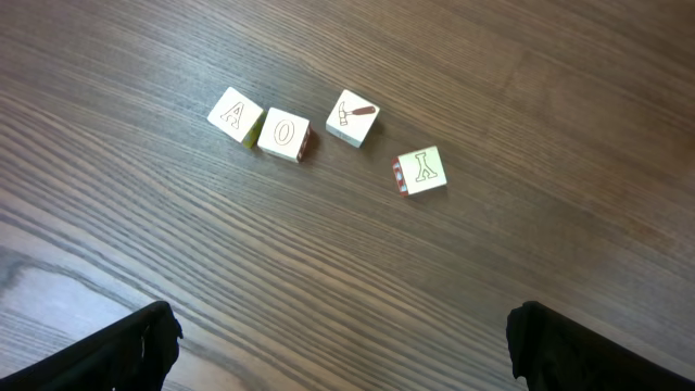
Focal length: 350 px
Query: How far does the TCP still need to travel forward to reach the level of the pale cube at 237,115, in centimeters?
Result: about 18 centimeters
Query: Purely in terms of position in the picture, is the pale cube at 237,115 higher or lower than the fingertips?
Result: higher
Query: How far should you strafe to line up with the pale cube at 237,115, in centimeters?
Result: left 8 centimeters
